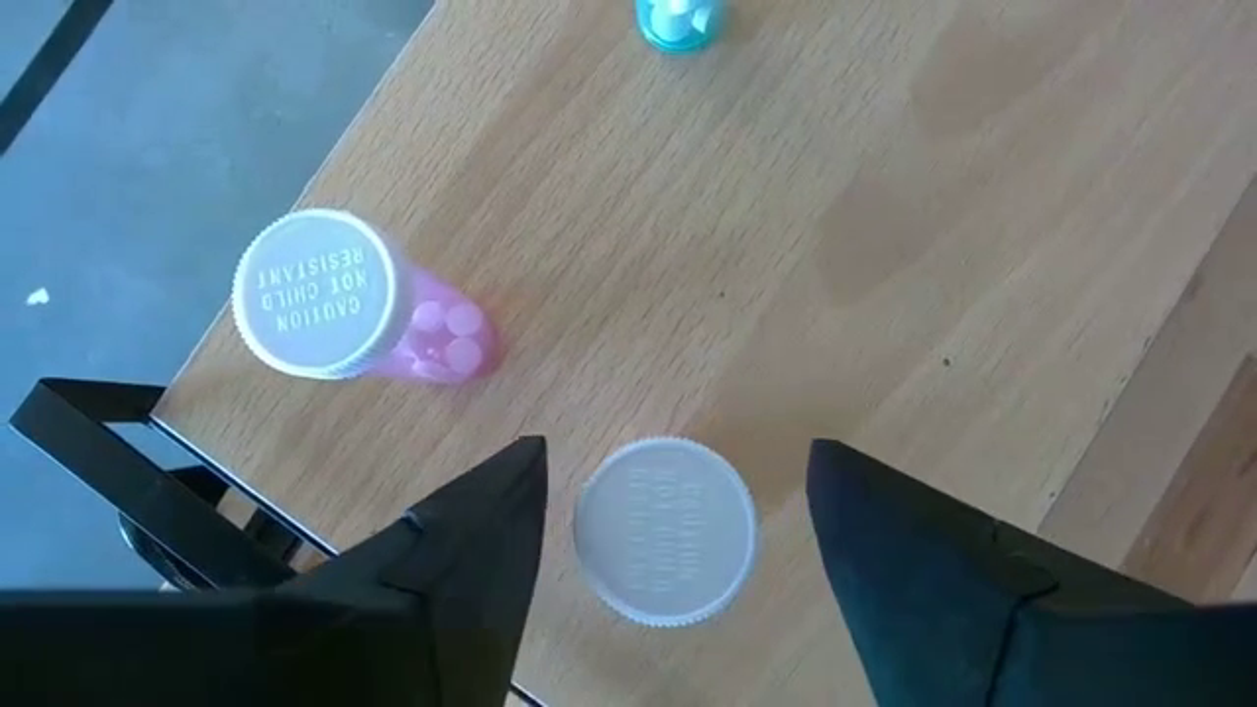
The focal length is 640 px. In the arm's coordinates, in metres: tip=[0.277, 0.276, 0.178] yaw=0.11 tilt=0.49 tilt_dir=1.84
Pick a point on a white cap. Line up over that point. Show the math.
White cap: pixel (664, 509)
Where the gripper would land: (691, 469)
Error right in the picture ≈ -0.004 m
Error up in the picture ≈ -0.006 m
Picture right, in the arm's axes = (cos(yaw), sin(yaw)) = (cos(0.11), sin(0.11)) = (0.994, 0.110)
Picture up, in the arm's axes = (-sin(yaw), cos(yaw)) = (-0.110, 0.994)
Move = error right * picture right + error up * picture up = -0.004 * (0.994, 0.110) + (-0.006) * (-0.110, 0.994) = (-0.003, -0.006) m
Goal = tip + move = (0.277, 0.276) + (-0.003, -0.006) = (0.274, 0.270) m
Length of the move = sqrt((-0.003)^2 + (-0.006)^2) = 0.007 m
Lined up before moving (within 0.02 m)? 0.007 < 0.02, so yes
